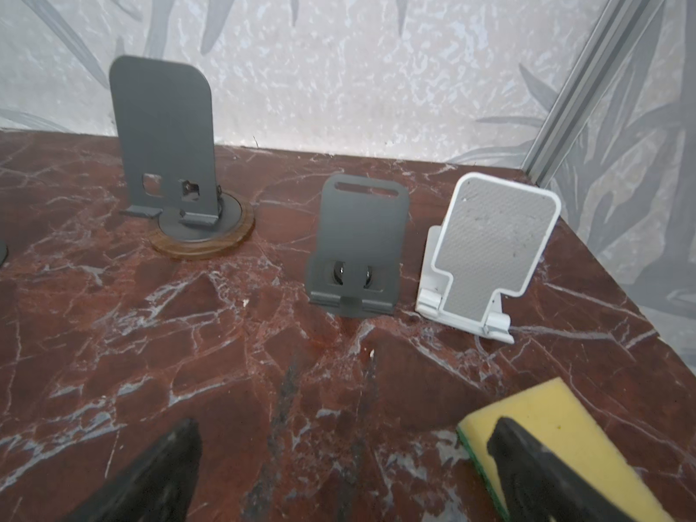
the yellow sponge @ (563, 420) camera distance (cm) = 16.9
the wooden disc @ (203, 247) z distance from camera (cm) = 24.8
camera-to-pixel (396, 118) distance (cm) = 41.8
